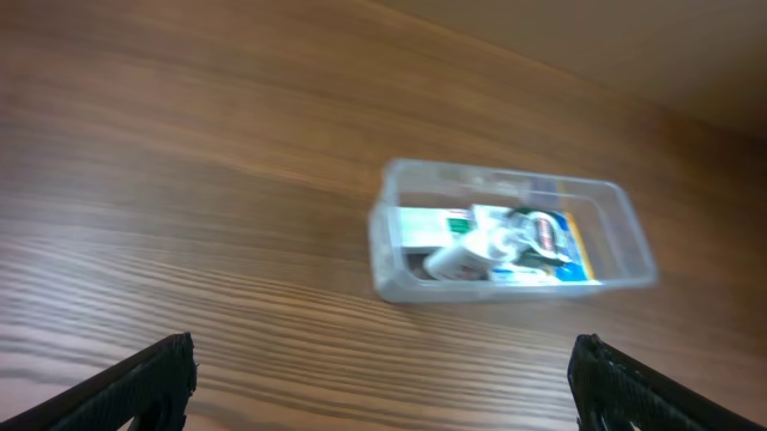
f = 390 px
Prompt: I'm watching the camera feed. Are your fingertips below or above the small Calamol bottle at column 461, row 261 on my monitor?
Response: The fingertips appear below the small Calamol bottle at column 461, row 261 in the 2D image.

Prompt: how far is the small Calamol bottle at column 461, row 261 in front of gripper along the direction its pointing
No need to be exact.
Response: Close to 25 centimetres.

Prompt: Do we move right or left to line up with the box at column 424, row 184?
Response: For the box at column 424, row 184, it's right.

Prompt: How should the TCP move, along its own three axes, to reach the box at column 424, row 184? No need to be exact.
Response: The hand-frame displacement from the fingertips to the box at column 424, row 184 is 4 centimetres to the right, 8 centimetres down and 33 centimetres forward.

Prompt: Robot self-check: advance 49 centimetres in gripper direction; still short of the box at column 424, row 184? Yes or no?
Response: no

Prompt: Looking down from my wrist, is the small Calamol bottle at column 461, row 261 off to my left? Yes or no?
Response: no

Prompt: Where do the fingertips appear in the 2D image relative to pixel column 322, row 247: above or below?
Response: The fingertips appear below pixel column 322, row 247 in the 2D image.

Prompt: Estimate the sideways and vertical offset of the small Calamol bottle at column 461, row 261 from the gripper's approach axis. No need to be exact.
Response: It's 8 centimetres to the right and 14 centimetres down.

